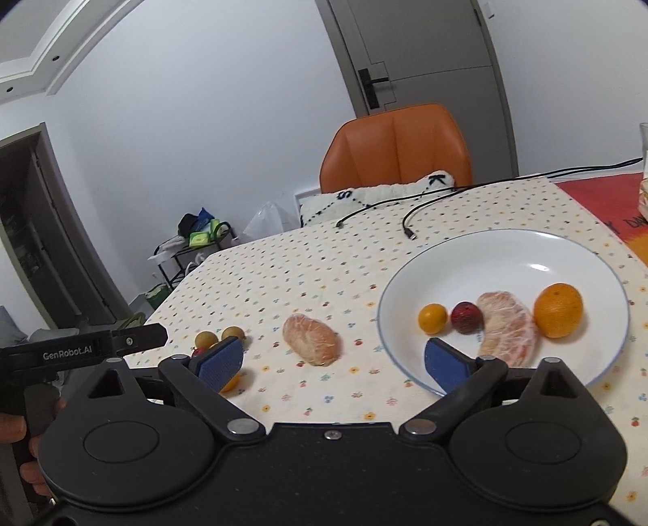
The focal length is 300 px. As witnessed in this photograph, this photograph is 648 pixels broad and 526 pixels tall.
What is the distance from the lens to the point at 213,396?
0.067 m

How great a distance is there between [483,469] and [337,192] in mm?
878

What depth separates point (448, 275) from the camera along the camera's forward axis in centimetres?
27.6

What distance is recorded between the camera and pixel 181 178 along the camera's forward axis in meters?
1.830

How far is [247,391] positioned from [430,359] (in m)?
0.193

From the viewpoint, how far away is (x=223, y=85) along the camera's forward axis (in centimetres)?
149.2

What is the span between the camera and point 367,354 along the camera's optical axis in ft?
0.820

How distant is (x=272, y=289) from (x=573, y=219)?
1.389ft

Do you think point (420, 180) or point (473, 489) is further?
point (420, 180)

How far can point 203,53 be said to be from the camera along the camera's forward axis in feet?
4.536

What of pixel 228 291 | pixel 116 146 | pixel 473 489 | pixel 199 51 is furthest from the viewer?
pixel 116 146

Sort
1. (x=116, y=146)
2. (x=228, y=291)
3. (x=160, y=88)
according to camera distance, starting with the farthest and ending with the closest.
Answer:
(x=116, y=146) → (x=160, y=88) → (x=228, y=291)

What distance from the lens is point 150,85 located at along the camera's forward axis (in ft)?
4.896

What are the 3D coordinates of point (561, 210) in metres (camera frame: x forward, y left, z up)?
(0.336, -0.326, 0.082)

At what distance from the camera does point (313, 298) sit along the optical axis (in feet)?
1.161

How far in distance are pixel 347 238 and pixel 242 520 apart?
0.448 meters

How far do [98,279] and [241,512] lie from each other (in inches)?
117.79

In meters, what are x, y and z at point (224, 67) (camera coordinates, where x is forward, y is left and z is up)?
(1.433, 0.643, 1.195)

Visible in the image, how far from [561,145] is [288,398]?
1369 mm

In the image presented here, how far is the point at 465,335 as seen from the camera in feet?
0.728

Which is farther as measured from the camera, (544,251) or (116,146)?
(116,146)

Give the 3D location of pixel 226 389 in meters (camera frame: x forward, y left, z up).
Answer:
(0.255, 0.100, -0.114)

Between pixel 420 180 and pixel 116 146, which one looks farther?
pixel 116 146
